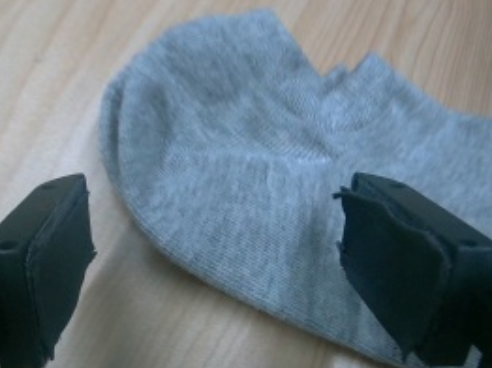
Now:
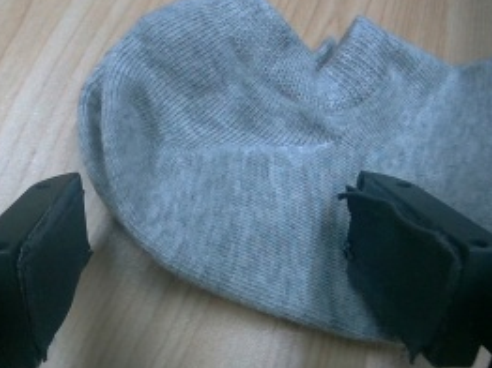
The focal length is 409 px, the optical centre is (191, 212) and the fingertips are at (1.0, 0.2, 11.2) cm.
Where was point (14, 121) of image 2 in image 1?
[85, 129]
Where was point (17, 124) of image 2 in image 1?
[88, 132]
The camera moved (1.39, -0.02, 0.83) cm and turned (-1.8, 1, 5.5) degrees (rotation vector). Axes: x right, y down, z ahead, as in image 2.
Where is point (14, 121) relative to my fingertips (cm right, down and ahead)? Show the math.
Same point in image 1: (85, 129)
Lens distortion: small
Corrected for the turn = (85, 129) rotated by (1.8, -1, -5.5) degrees = (68, 126)
Shift in x = 68 - 14 = 54 px
Pixels from centre = 68 - 191 = -123 px
Depth = (focal length * move right - pixels from centre * move ahead) / shift = (409 * 1.39 - (-123) * 0.83) / 54 = (568.51 - (-102.09)) / 54 = 670.6 / 54 = 12.4 cm
Right of the camera = (x - centre x) * depth / focal length = (14 - 191) * 12.4 / 409 = -5.4 cm
Down from the camera = (y - centre y) * depth / focal length = (121 - 212) * 12.4 / 409 = -2.8 cm
Offset = (right, down, depth) - fingertips = (-5.4, -2.8, 12.4) - (1.0, 0.2, 11.2) = (-6.4, -3.0, 1.2) cm
Between the fingers? no
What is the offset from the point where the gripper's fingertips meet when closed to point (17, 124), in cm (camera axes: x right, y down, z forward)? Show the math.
Same point in image 1: (88, 132)
Lens distortion: small
Corrected for the turn = (88, 132) rotated by (1.8, -1, -5.5) degrees = (72, 129)
Shift in x = 72 - 17 = 55 px
Pixels from centre = 72 - 191 = -119 px
Depth = (focal length * move right - pixels from centre * move ahead) / shift = (409 * 1.39 - (-119) * 0.83) / 55 = (568.51 - (-98.77)) / 55 = 667.28 / 55 = 12.1 cm
Right of the camera = (x - centre x) * depth / focal length = (17 - 191) * 12.1 / 409 = -5.1 cm
Down from the camera = (y - centre y) * depth / focal length = (124 - 212) * 12.1 / 409 = -2.6 cm
Offset = (right, down, depth) - fingertips = (-5.1, -2.6, 12.1) - (1.0, 0.2, 11.2) = (-6.1, -2.8, 0.9) cm
Between the fingers? no
